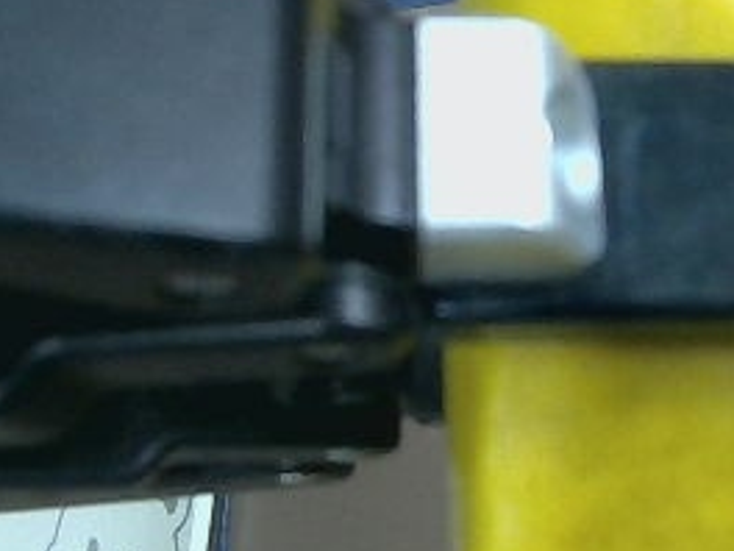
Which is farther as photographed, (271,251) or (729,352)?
(729,352)

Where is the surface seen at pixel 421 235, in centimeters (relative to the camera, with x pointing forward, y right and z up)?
(10.1, 0.4, 0.3)

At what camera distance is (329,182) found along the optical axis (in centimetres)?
9.9

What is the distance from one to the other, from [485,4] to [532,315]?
0.117 feet

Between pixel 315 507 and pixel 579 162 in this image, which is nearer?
pixel 579 162

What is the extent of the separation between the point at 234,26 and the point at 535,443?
4.8 cm

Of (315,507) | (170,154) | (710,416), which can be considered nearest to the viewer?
(170,154)

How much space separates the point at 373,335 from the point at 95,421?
0.132 feet

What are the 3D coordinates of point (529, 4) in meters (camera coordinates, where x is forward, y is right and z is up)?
(0.120, 0.015, 0.026)

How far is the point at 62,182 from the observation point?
81mm

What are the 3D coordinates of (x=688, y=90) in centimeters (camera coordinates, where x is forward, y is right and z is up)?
(10.8, 2.7, 1.6)

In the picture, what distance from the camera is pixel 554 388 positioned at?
11.3cm

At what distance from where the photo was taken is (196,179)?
0.085 m

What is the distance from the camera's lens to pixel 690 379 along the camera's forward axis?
0.367ft

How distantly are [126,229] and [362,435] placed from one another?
0.206 feet

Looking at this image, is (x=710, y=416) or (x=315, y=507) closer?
(x=710, y=416)

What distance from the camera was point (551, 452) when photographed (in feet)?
0.371

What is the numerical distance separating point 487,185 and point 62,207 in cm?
3.4

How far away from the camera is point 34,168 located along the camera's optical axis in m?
0.081

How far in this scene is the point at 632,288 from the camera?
10.3 centimetres

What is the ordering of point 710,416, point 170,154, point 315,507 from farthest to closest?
1. point 315,507
2. point 710,416
3. point 170,154

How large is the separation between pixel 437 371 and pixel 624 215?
1.25 inches

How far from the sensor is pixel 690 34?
11.4 cm
